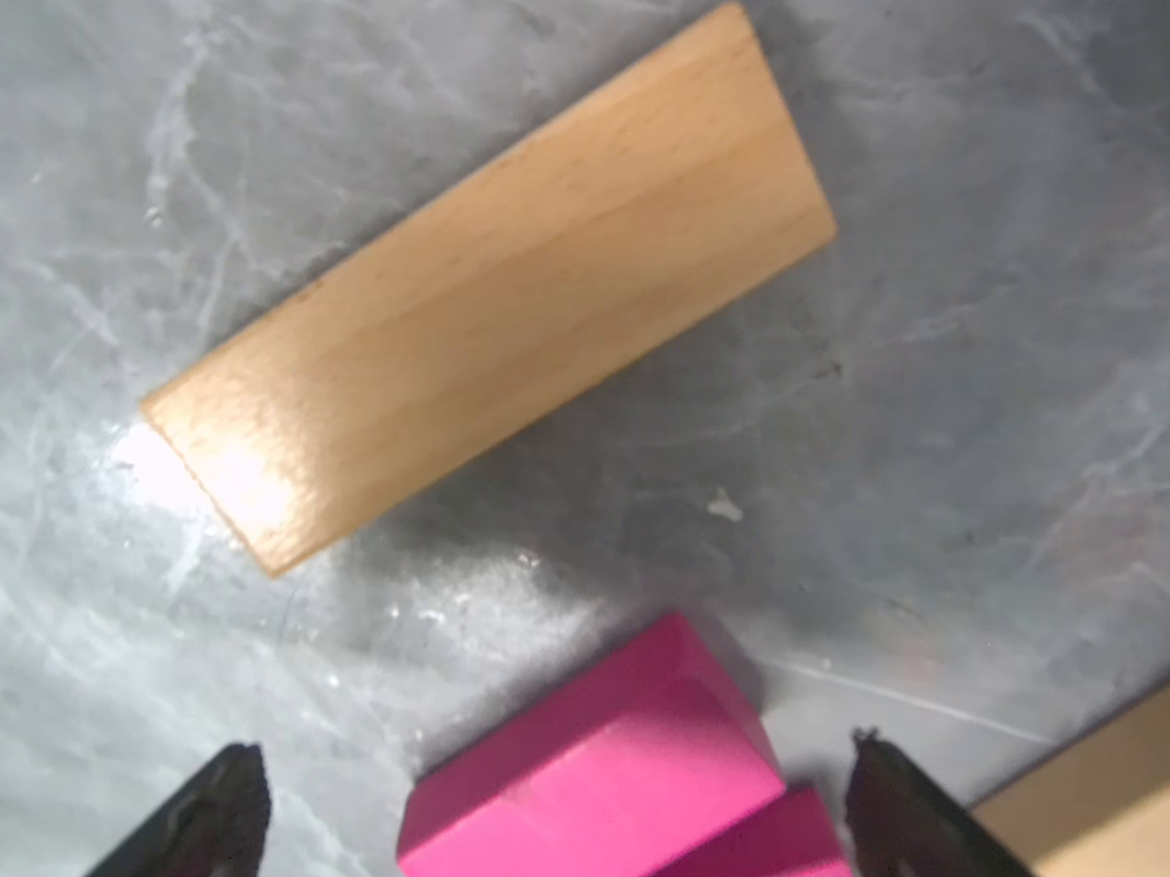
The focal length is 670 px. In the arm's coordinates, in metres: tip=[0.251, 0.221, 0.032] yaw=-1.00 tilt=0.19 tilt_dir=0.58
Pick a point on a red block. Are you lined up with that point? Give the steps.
Red block: at (623, 769)
Going straight down, the gripper lands at: (532, 676)
Gap right in the image ≈ 0.014 m
Gap up in the image ≈ -0.006 m
Image right, in the arm's axes = (cos(yaw), sin(yaw)) = (cos(-1.00), sin(-1.00)) = (0.540, -0.841)
Image up, in the arm's axes = (-sin(yaw), cos(yaw)) = (0.841, 0.540)
Move = gap right × image right + gap up × image up = 0.014 × (0.540, -0.841) + (-0.006) × (0.841, 0.540) = (0.003, -0.015) m
New position = tip + move = (0.251, 0.221) + (0.003, -0.015) = (0.254, 0.206) m
Length of the move = √(0.003² + (-0.015)²) = 0.015 m
Lined up (within 0.02 m)? 0.015 < 0.02, so yes
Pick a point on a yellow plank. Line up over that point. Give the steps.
Yellow plank: at (657, 201)
Going straight down, the gripper lands at: (532, 676)
Gap right in the image ≈ 0.015 m
Gap up in the image ≈ 0.075 m
Image right, in the arm's axes = (cos(yaw), sin(yaw)) = (cos(-1.00), sin(-1.00)) = (0.540, -0.841)
Image up, in the arm's axes = (-sin(yaw), cos(yaw)) = (0.841, 0.540)
Move = gap right × image right + gap up × image up = 0.015 × (0.540, -0.841) + 0.075 × (0.841, 0.540) = (0.071, 0.028) m
New position = tip + move = (0.251, 0.221) + (0.071, 0.028) = (0.322, 0.249) m
Length of the move = √(0.071² + 0.028²) = 0.076 m
Lined up to begin with (within 0.02 m)? 0.076 ≥ 0.02, so no
